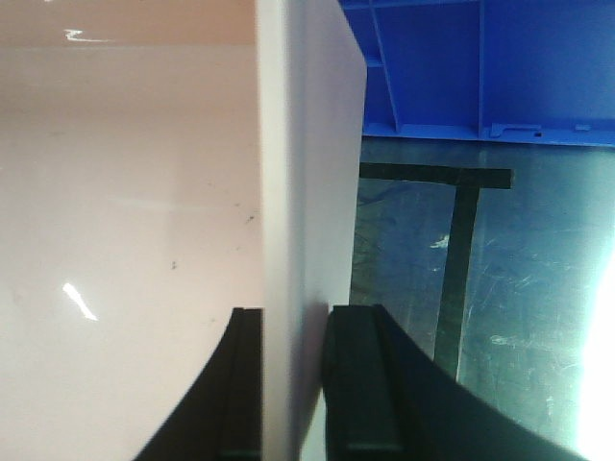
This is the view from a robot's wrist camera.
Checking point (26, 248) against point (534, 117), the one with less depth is point (26, 248).
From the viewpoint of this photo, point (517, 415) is 287 millimetres away.
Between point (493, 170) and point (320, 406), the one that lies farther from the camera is point (493, 170).
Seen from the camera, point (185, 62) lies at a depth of 199 millimetres.
